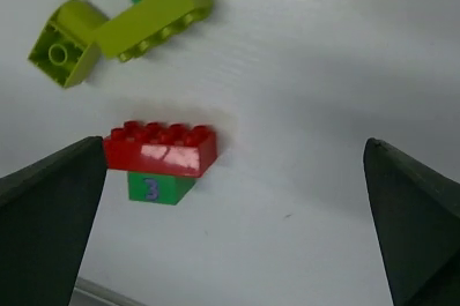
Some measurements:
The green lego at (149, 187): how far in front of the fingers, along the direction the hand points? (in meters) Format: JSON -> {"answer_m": 0.050}
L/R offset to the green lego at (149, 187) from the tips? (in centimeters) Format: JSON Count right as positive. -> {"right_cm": -5.5}
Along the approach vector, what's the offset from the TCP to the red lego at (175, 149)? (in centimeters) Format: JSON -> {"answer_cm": 6.1}
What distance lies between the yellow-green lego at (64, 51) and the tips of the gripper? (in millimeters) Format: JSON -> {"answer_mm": 187}
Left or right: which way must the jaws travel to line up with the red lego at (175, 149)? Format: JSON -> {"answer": "left"}
